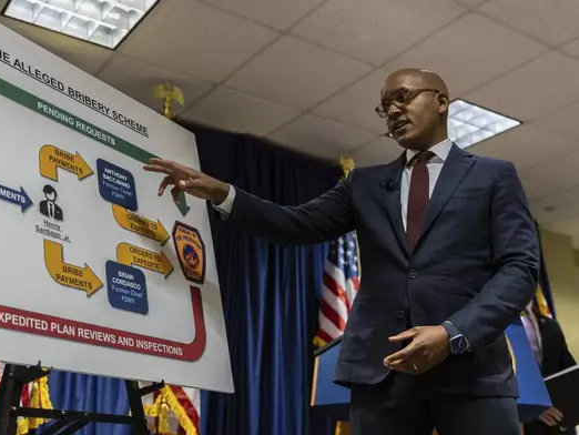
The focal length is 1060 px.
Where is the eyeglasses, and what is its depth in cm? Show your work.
Location: (400, 100)
Edge pixels: (376, 110), (436, 89)
Span in the image = sqrt((436 - 376)^2 + (110 - 89)^2) = 64 px
Real span: about 18.1 cm
Distance = focal length * real span / span in the image = 1060 * 18.1 / 64 = 299.8 cm
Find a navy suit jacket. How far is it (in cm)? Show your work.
Location: (427, 276)
Edge pixels: (236, 190), (525, 305)
Span in the image = sqrt((525 - 236)^2 + (305 - 190)^2) = 311 px
Real span: about 81.8 cm
Distance = focal length * real span / span in the image = 1060 * 81.8 / 311 = 278.8 cm
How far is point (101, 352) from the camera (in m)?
3.187
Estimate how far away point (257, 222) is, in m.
3.101
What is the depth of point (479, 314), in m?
2.599
